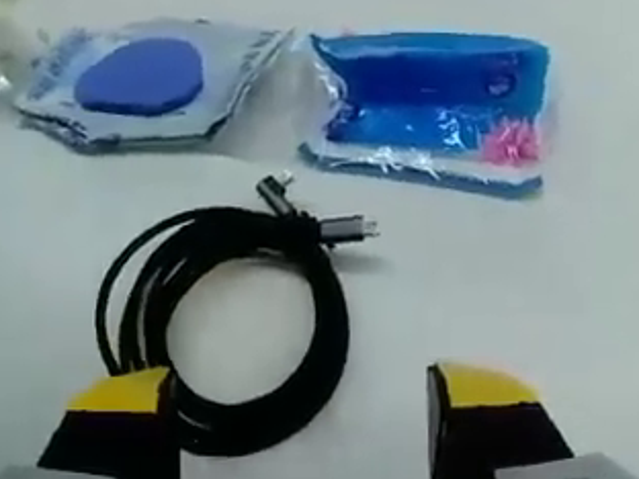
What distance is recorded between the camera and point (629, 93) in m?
0.229

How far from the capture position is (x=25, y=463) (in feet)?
0.500

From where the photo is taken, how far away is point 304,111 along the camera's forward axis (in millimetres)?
249

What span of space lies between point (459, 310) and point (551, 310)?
0.043 meters

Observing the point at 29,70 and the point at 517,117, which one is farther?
the point at 29,70

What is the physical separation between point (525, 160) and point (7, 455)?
305mm

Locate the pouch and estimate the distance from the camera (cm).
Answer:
[146, 82], 26.8 cm

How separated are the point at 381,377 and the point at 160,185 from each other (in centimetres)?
15.8

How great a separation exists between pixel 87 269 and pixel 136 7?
302 millimetres

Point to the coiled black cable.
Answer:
[226,324]

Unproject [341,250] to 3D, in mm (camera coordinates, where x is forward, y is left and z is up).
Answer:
(199, -10, -5)

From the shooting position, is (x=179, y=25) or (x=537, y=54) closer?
(x=537, y=54)

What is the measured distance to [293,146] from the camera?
23.6 centimetres

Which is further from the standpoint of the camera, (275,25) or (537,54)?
(275,25)

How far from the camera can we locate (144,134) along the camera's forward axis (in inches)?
9.64

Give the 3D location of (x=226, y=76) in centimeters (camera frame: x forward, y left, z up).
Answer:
(26.5, 6.1, 10.6)

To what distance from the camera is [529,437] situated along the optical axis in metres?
0.076

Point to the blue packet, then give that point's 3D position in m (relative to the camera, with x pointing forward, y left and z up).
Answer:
[427,107], at (0.223, -0.059, 0.071)

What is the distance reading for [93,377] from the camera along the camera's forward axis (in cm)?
17.6

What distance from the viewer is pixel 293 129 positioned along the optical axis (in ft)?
0.795
